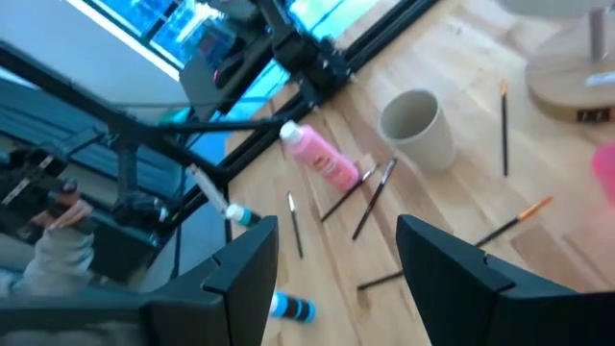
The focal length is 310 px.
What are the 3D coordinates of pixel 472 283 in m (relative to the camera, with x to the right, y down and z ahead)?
(0.033, 0.023, 0.064)

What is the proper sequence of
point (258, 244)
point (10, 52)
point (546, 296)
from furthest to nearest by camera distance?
point (10, 52) > point (258, 244) > point (546, 296)

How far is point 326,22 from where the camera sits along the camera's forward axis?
2.706 m

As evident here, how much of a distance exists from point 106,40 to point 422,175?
3601mm

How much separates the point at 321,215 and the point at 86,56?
3.561 meters

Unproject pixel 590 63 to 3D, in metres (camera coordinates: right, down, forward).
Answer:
(0.321, -0.127, 0.359)

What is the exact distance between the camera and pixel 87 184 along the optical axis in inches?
98.74

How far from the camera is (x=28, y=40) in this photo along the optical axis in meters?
2.822

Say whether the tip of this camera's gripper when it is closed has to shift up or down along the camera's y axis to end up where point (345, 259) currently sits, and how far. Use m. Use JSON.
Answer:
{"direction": "down", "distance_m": 0.115}

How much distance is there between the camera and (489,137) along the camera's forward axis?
430 millimetres

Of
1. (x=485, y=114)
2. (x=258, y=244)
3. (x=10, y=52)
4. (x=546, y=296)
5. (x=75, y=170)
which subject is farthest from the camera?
(x=75, y=170)

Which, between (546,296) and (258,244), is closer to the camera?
(546,296)

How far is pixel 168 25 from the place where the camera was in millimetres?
3198

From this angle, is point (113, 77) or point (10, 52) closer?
point (10, 52)

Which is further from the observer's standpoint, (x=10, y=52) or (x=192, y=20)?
(x=192, y=20)

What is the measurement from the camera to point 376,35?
2.282 feet

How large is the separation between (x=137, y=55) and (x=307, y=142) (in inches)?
135.78

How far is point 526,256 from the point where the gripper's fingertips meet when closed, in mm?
330

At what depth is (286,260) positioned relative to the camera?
561 millimetres

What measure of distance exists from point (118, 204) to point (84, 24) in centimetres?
303.8

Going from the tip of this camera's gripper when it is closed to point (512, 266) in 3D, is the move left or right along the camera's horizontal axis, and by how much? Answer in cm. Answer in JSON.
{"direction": "right", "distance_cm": 3.3}

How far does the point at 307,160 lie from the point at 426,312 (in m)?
0.399

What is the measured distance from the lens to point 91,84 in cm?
318.1

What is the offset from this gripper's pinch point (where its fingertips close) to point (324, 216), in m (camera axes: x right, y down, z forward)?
(0.008, 0.058, 0.444)

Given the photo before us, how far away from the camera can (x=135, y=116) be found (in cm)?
64.7

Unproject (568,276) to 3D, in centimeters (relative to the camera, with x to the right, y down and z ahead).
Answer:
(25.7, 10.4, 31.1)

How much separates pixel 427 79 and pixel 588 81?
0.782 feet
